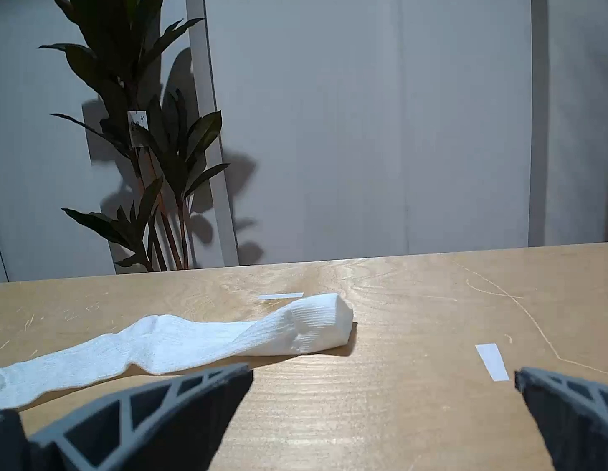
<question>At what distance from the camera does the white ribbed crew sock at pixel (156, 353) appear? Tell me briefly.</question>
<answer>Its depth is about 0.31 m.</answer>
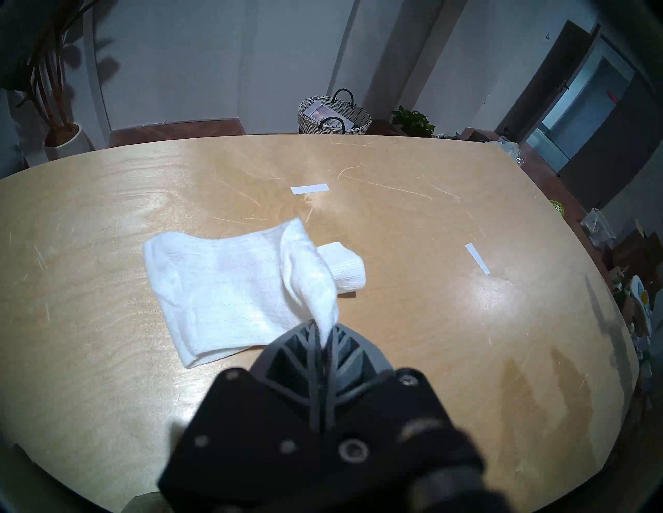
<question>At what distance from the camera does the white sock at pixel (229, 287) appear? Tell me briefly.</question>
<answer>Its depth is about 0.19 m.</answer>
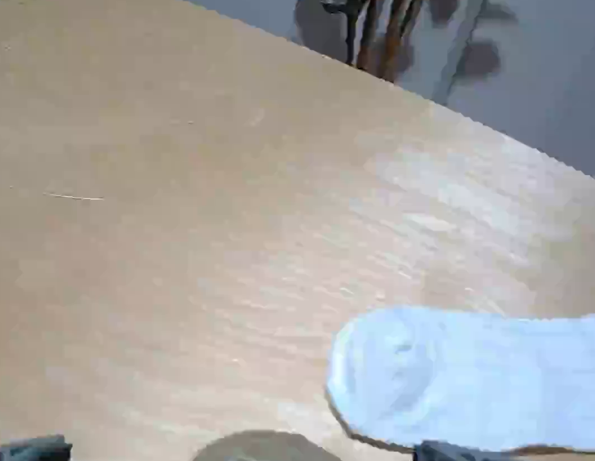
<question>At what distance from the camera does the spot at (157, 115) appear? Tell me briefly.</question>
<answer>Its depth is about 0.36 m.</answer>
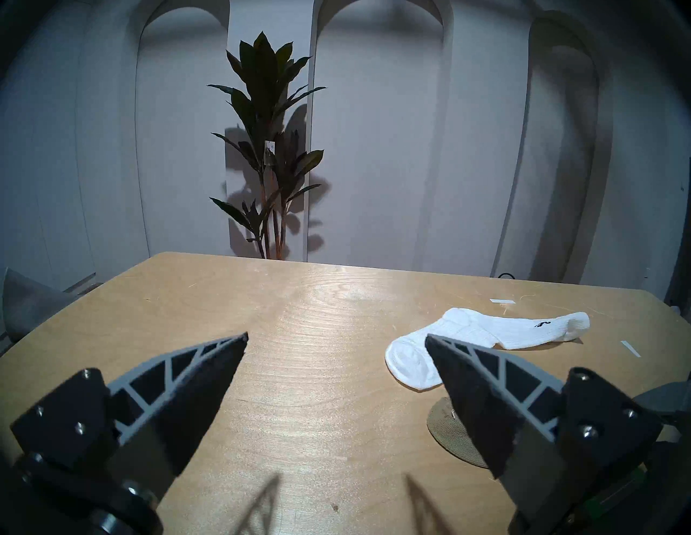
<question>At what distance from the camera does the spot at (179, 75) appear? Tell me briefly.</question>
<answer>Its depth is about 1.50 m.</answer>
